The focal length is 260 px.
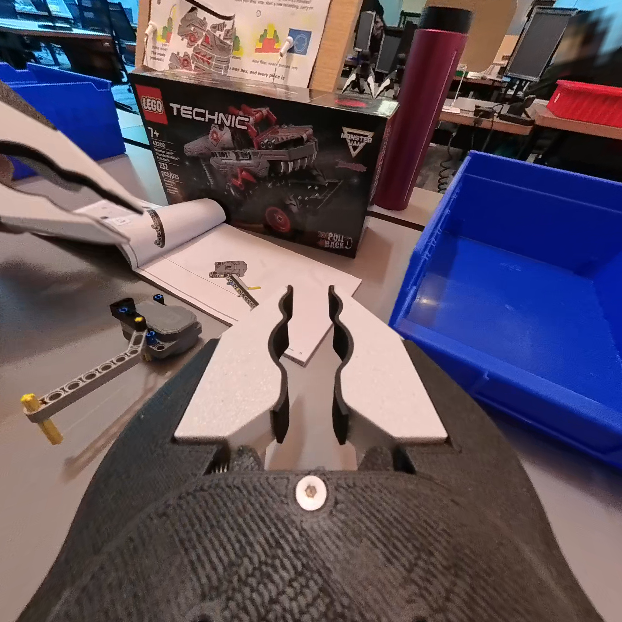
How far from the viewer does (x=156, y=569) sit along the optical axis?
1.60 inches

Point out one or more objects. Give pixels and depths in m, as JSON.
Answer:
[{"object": "instruction booklet", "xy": [188, 219], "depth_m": 0.289}, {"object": "bench", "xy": [67, 286], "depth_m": 0.243}]

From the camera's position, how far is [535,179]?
12.04 inches

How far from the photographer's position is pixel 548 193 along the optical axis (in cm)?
30.7

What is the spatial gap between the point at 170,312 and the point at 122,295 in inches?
3.16

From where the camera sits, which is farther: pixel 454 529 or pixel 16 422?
pixel 16 422

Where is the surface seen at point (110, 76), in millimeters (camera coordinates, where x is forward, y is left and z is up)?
(2833, 2175, 2541)

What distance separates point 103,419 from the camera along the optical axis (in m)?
0.17

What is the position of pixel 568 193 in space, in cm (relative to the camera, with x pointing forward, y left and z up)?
(29.9, -29.5, 13.5)

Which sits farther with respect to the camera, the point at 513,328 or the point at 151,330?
the point at 513,328

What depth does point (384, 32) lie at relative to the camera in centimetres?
191.4

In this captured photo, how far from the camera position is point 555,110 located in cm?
117.8

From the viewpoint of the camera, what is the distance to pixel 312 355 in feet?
0.70

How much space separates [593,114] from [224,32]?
59.97 inches

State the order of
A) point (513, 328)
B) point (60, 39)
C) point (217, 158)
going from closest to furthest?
1. point (513, 328)
2. point (217, 158)
3. point (60, 39)

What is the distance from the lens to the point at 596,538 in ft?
0.48

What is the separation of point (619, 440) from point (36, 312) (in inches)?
16.12

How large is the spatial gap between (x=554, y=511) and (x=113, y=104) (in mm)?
723
